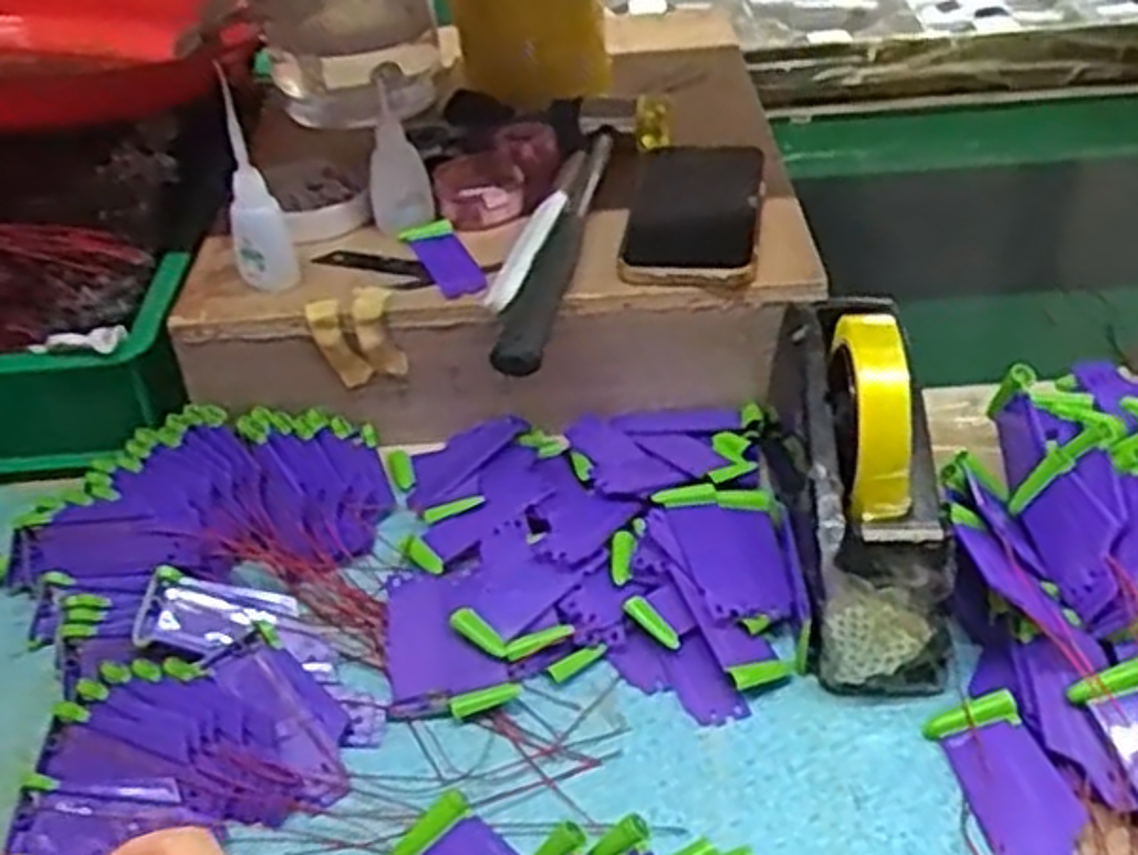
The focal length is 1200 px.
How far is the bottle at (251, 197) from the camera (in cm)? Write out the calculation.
Edges: (217, 62), (274, 292)
Physical span ≈ 12.4 cm
Span in pixels = √((274 − 217)² + (292 − 62)²) = 237 px
Depth = focal length × physical span / span in pixels = 1200 × 12.4 / 237 = 62.8 cm
